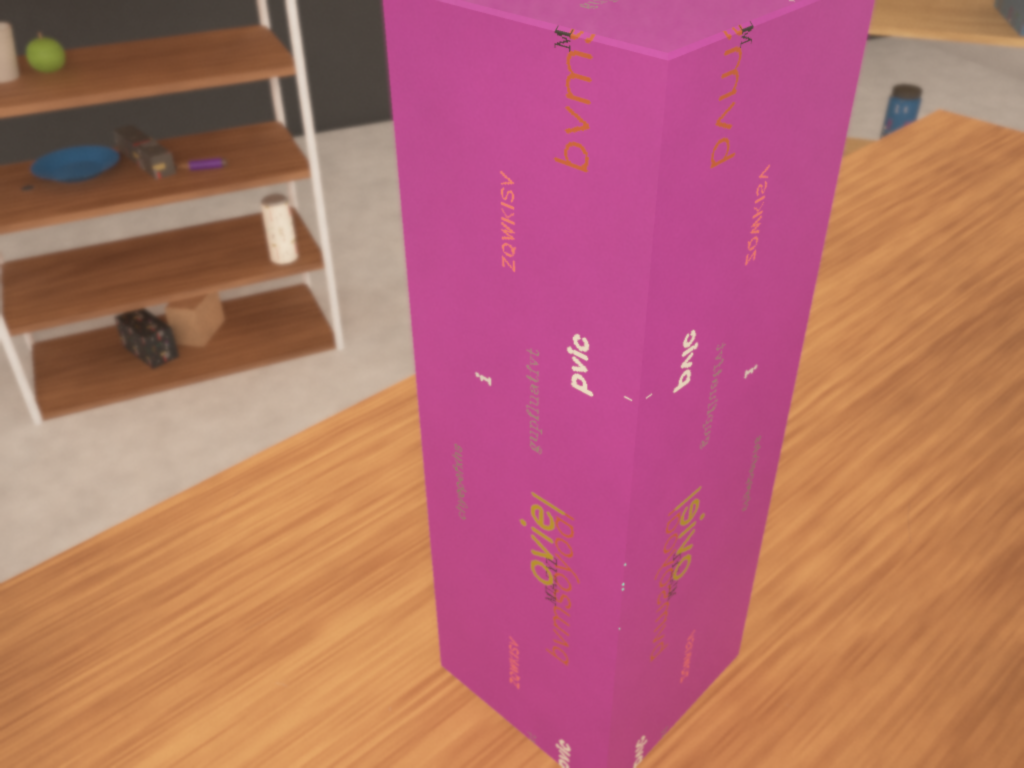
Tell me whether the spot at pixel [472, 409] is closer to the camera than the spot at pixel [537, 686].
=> yep
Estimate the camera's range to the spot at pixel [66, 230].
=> about 98.5 inches
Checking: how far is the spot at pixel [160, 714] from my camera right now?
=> about 11.3 inches
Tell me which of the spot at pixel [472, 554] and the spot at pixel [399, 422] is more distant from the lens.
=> the spot at pixel [399, 422]
